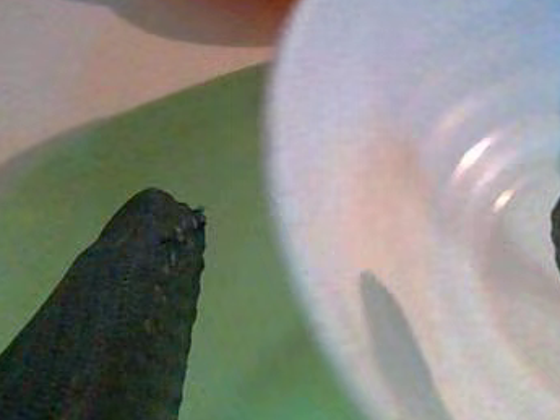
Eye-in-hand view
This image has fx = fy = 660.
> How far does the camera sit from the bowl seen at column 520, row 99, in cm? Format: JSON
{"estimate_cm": 15.9}
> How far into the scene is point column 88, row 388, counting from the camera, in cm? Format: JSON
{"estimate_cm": 6.6}
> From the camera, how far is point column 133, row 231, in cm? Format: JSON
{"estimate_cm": 8.7}
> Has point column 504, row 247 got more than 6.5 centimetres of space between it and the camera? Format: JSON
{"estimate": true}
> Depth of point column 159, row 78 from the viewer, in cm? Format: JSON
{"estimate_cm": 20.8}
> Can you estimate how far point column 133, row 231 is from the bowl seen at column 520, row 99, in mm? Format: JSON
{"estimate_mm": 110}
